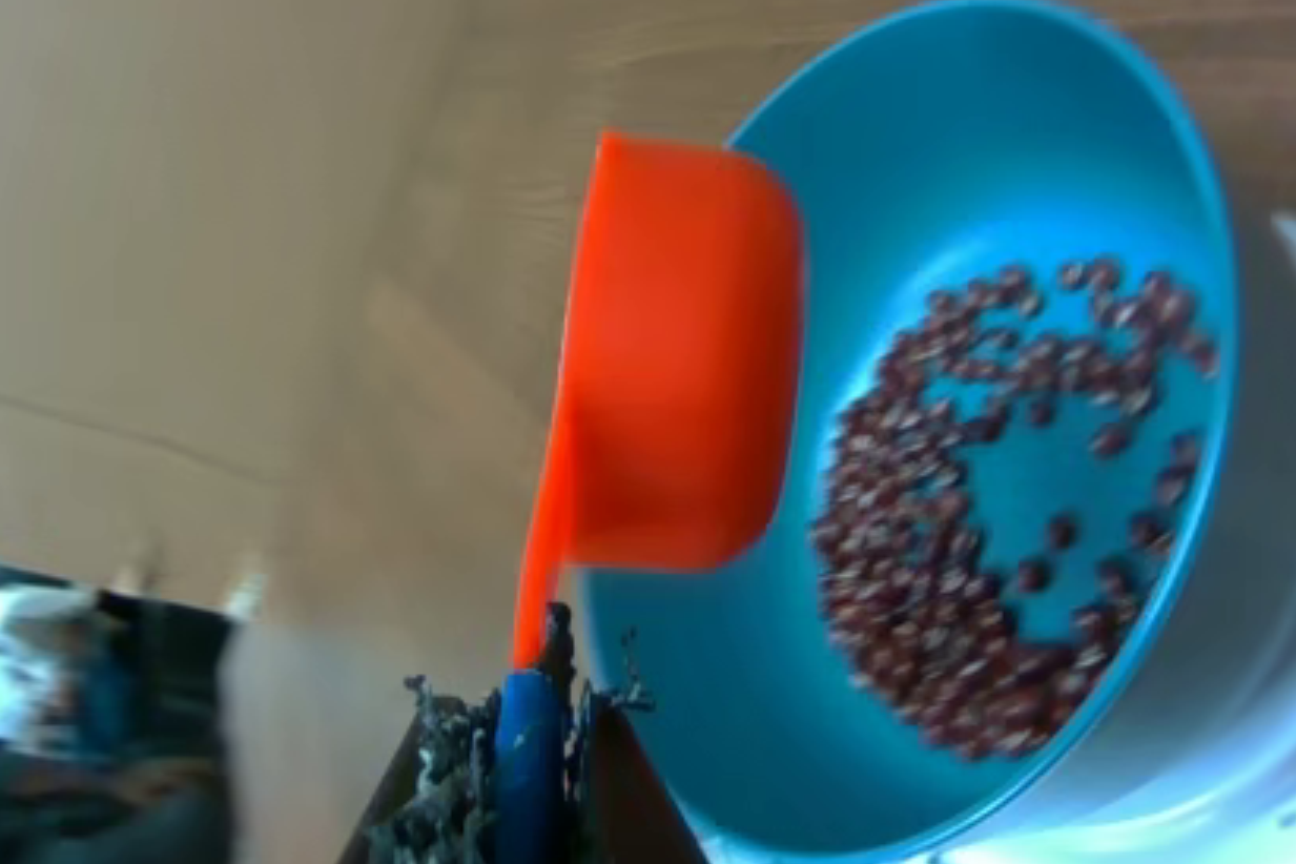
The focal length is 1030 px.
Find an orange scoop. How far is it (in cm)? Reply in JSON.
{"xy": [673, 411], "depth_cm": 11.9}
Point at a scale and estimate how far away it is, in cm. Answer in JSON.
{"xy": [1247, 856], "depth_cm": 18.0}
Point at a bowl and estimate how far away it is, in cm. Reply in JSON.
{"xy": [982, 143], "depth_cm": 22.8}
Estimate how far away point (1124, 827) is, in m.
0.190
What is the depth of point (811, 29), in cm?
42.6
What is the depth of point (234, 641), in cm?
96.7
